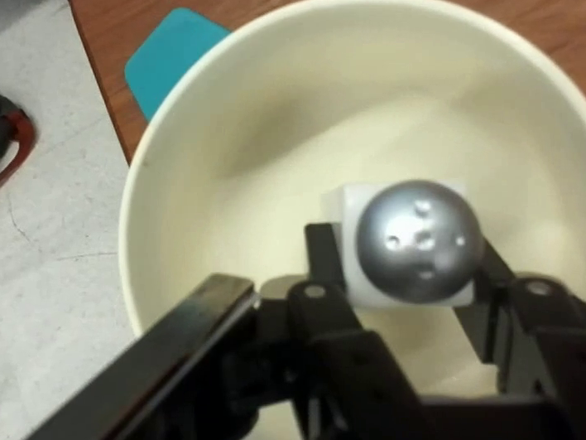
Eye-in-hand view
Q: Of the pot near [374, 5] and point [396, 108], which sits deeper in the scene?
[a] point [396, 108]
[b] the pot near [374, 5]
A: a
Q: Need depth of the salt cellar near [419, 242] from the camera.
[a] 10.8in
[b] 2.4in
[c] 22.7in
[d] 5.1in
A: d
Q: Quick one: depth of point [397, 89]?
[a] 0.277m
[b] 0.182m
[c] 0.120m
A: b
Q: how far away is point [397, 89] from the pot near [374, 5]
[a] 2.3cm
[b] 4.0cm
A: b
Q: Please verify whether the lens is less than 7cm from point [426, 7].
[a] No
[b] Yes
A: a
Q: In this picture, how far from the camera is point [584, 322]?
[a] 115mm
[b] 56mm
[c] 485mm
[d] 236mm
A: a
